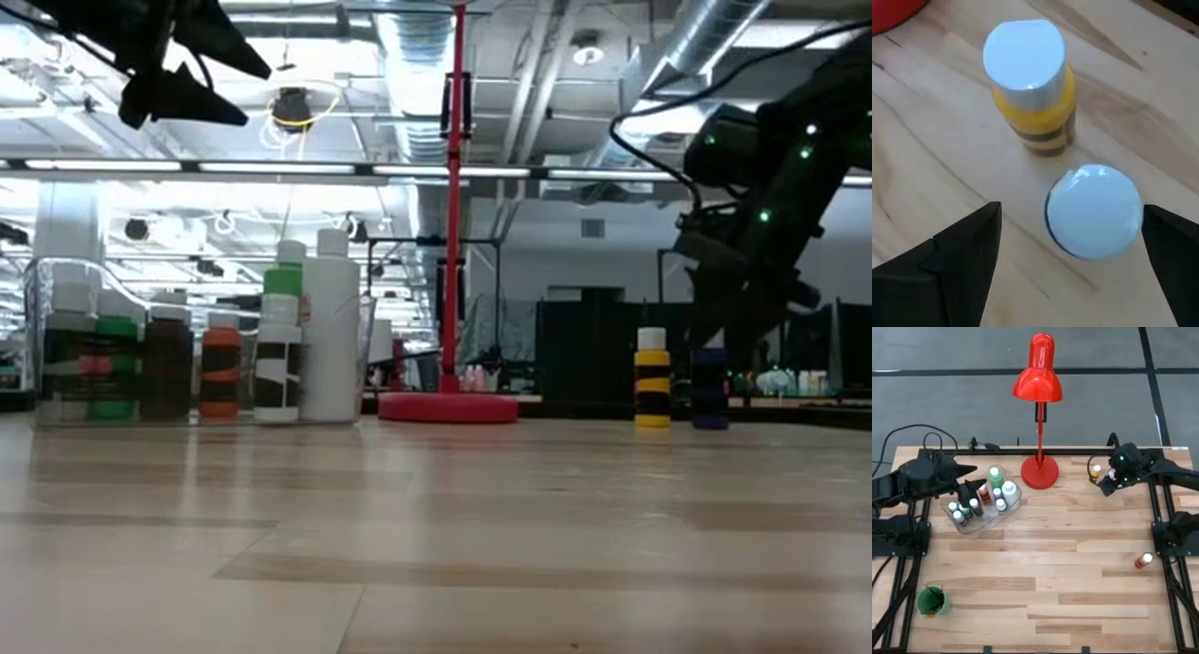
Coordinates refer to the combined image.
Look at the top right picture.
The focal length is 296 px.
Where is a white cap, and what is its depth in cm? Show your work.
Location: (1094, 211)
Edge pixels: (1045, 212), (1142, 212)
Size in pixels = 1142 - 1045 = 97 px
True size ~ 2.8 cm
Distance = focal length * true size / size in pixels = 296 * 2.8 / 97 = 8.5 cm
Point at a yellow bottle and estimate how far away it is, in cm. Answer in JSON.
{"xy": [1027, 86], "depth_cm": 9.2}
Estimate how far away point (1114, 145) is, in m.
0.19
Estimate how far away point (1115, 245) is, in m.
0.08
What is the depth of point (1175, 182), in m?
0.18
